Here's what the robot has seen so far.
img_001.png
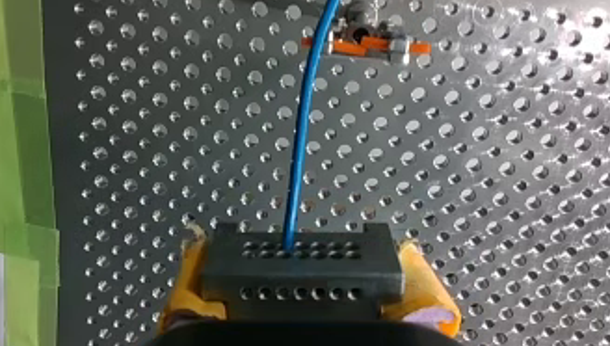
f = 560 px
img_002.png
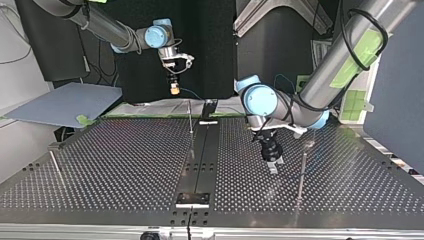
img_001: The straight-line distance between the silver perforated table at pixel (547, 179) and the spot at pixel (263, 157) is eighteen centimetres.
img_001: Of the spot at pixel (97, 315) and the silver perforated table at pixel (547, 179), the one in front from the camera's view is the silver perforated table at pixel (547, 179).
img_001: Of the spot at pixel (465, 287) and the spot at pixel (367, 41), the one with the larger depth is the spot at pixel (465, 287).
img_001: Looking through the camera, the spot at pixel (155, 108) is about thirty-six centimetres away.
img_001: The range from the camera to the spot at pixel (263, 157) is thirty-six centimetres.
